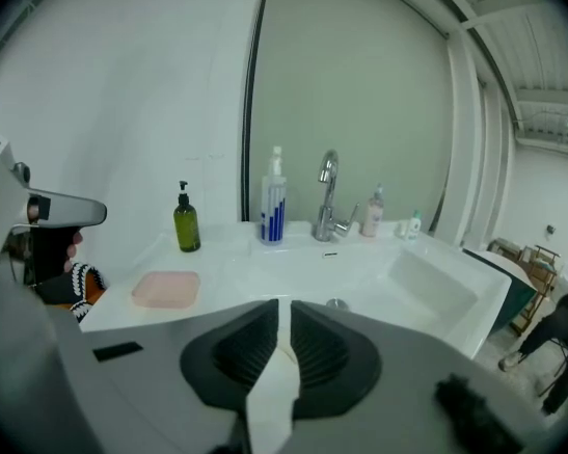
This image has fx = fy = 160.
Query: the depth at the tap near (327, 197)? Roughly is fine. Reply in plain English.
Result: Maybe 432 millimetres.
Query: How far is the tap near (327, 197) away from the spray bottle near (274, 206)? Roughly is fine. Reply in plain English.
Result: That's roughly 161 millimetres.
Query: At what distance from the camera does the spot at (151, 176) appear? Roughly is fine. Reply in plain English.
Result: I'd estimate 369 millimetres.
